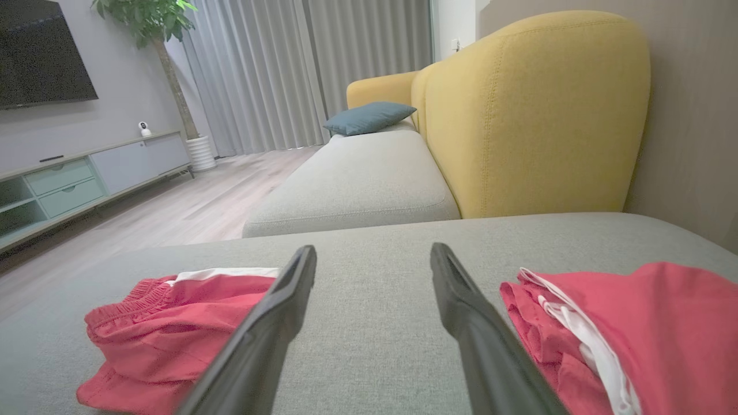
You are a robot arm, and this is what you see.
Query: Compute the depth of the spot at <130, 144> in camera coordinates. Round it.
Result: Roughly 2.30m.
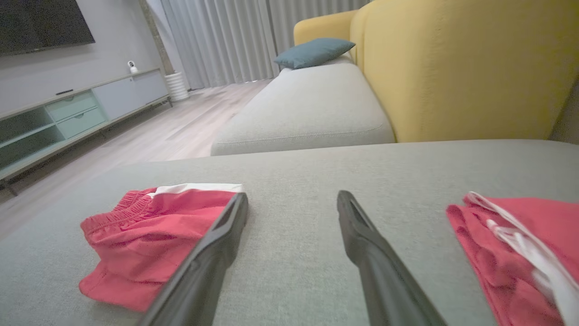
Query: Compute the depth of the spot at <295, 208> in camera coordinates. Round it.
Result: Roughly 0.30m.
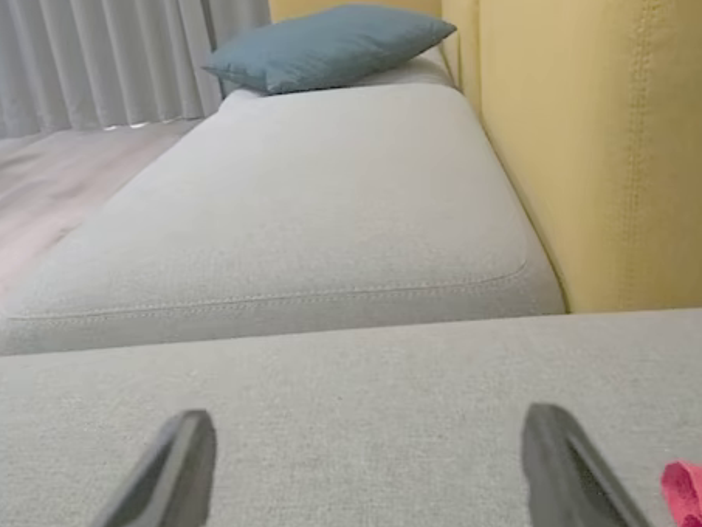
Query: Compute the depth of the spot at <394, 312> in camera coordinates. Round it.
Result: Roughly 0.68m.
